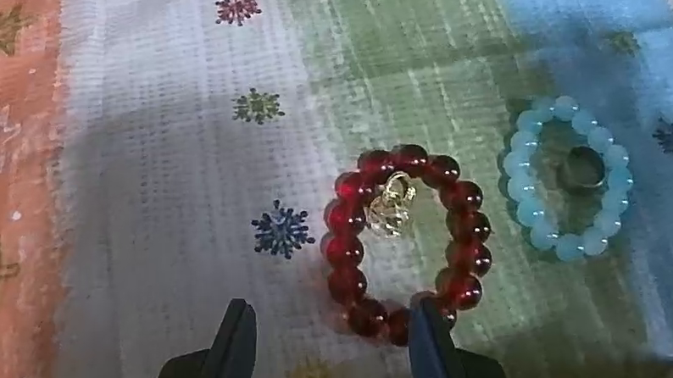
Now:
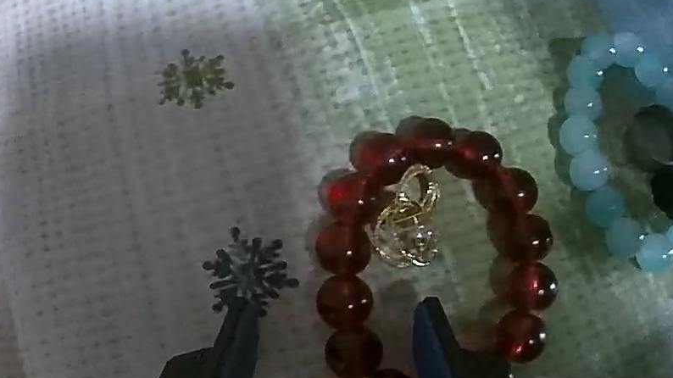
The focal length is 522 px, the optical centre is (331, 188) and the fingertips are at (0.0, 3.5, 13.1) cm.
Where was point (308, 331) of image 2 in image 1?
[317, 270]
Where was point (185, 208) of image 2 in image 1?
[244, 185]
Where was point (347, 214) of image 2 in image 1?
[352, 199]
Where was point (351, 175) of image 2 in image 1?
[357, 175]
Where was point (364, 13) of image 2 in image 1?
[377, 75]
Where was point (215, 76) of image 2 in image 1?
[273, 107]
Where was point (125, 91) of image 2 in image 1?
[210, 109]
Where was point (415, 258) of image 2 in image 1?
[394, 230]
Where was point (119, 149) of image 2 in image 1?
[203, 144]
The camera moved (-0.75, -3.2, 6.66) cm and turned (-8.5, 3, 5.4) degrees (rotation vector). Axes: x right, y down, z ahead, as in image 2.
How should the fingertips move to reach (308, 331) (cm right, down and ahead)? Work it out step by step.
Match in image 1: (317, 270)
Lens distortion: small
With the camera's turn undone = (317, 270) rotated by (8.5, -3, -5.4) degrees = (294, 194)
Shift in y = 194 − 331 = -137 px
Pixels from centre = 194 − 188 = 6 px
Depth = (focal length × move down − pixels from centre × move ahead) ÷ shift = (522 × (-3.2) − 6 × 6.66) ÷ (-137) = (-1670.4 − 39.96) ÷ (-137) = -1710.36 ÷ (-137) = 12.5 cm
Right of the camera = (x − centre x) × depth ÷ focal length = (308 − 331) × 12.5 ÷ 522 = -0.6 cm
Down from the camera = (y − centre y) × depth ÷ focal length = (331 − 188) × 12.5 ÷ 522 = 3.4 cm
From the fingertips = (right, down, depth) − fingertips = (-0.6, 3.4, 12.5) − (0.0, 3.5, 13.1) = (-0.6, -0.1, -0.6) cm
Would the fingertips close on that exact spot? yes
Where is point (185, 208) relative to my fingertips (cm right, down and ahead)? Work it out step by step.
Match in image 1: (244, 185)
Lens distortion: small
With the camera's turn undone = (244, 185) rotated by (8.5, -3, -5.4) degrees = (211, 116)
Shift in y = 116 − 208 = -92 px
Pixels from centre = 116 − 188 = -72 px
Depth = (focal length × move down − pixels from centre × move ahead) ÷ shift = (522 × (-3.2) − (-72) × 6.66) ÷ (-92) = (-1670.4 − (-479.52)) ÷ (-92) = -1190.88 ÷ (-92) = 12.9 cm
Right of the camera = (x − centre x) × depth ÷ focal length = (185 − 331) × 12.9 ÷ 522 = -3.6 cm
Down from the camera = (y − centre y) × depth ÷ focal length = (208 − 188) × 12.9 ÷ 522 = 0.5 cm
From the fingertips = (right, down, depth) − fingertips = (-3.6, 0.5, 12.9) − (0.0, 3.5, 13.1) = (-3.6, -3.0, -0.2) cm
Would the fingertips close on that exact spot? no
